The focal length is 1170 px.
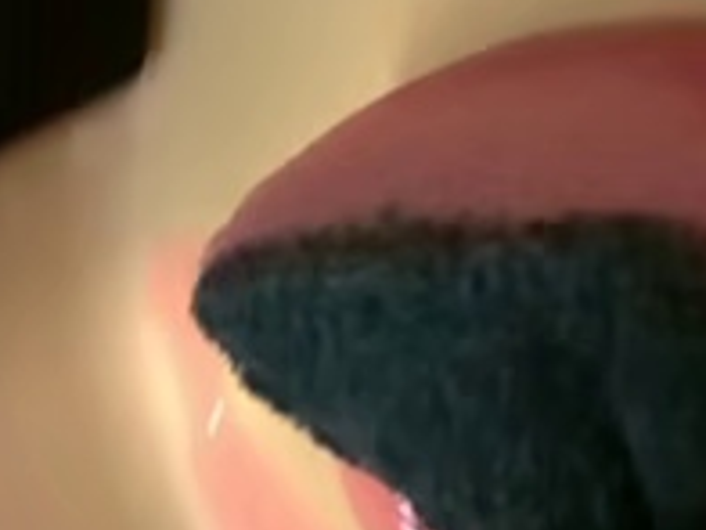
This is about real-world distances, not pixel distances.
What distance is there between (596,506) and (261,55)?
0.184 feet

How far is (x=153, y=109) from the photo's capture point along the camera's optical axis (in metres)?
0.117

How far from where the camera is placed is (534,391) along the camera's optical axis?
7.3 centimetres

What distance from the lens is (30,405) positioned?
12.7cm

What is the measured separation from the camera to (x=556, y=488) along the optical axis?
0.073 meters

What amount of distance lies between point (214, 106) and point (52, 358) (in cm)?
3.1

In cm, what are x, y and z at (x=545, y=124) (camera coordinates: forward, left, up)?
(8.9, -1.5, 1.1)

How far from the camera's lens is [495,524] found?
0.076m

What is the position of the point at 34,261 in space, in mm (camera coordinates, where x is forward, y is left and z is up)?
(124, 29, 0)

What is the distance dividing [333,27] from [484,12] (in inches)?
0.57

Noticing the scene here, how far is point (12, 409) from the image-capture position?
12.7cm

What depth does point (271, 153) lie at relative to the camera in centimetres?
11.3

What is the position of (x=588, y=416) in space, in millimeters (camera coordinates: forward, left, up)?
(72, -15, -9)

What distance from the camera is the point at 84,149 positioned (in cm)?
11.9

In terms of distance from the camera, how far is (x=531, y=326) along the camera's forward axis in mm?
73
